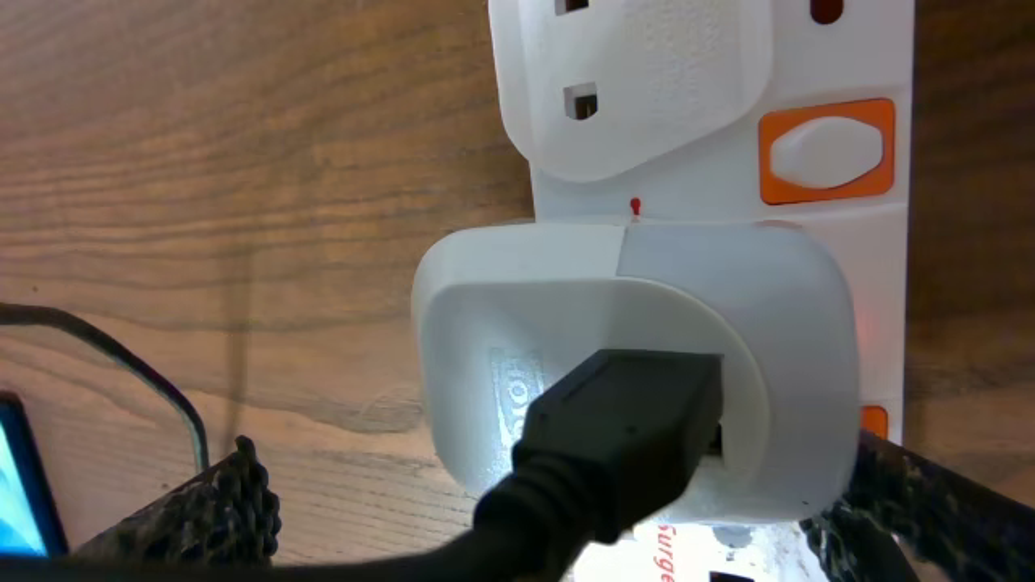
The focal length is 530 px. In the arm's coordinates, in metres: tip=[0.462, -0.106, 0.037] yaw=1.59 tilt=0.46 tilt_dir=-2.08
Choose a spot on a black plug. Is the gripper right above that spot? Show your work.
Black plug: pixel (623, 421)
Where the gripper would land: (511, 481)
Gap right in the picture ≈ 0.026 m
Gap up in the picture ≈ 0.031 m
Picture right, in the arm's axes = (cos(yaw), sin(yaw)) = (cos(1.59), sin(1.59)) = (-0.019, 1.000)
Picture up, in the arm's axes = (-sin(yaw), cos(yaw)) = (-1.000, -0.019)
Move = gap right * picture right + gap up * picture up = 0.026 * (-0.019, 1.000) + 0.031 * (-1.000, -0.019) = (-0.031, 0.025) m
Goal = tip + move = (0.462, -0.106) + (-0.031, 0.025) = (0.431, -0.081) m
Length of the move = sqrt((-0.031)^2 + 0.025^2) = 0.040 m
Lined up (within 0.02 m)? 0.040 >= 0.02, so no
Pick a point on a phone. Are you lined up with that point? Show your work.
Phone: pixel (29, 526)
Where the gripper would land: (511, 481)
Gap right in the picture ≈ -0.309 m
Gap up in the picture ≈ -0.133 m
Picture right, in the arm's axes = (cos(yaw), sin(yaw)) = (cos(1.59), sin(1.59)) = (-0.019, 1.000)
Picture up, in the arm's axes = (-sin(yaw), cos(yaw)) = (-1.000, -0.019)
Move = gap right * picture right + gap up * picture up = -0.309 * (-0.019, 1.000) + (-0.133) * (-1.000, -0.019) = (0.139, -0.306) m
Goal = tip + move = (0.462, -0.106) + (0.139, -0.306) = (0.601, -0.412) m
Length of the move = sqrt(0.139^2 + (-0.306)^2) = 0.336 m
Lined up (within 0.02 m)? 0.336 >= 0.02, so no
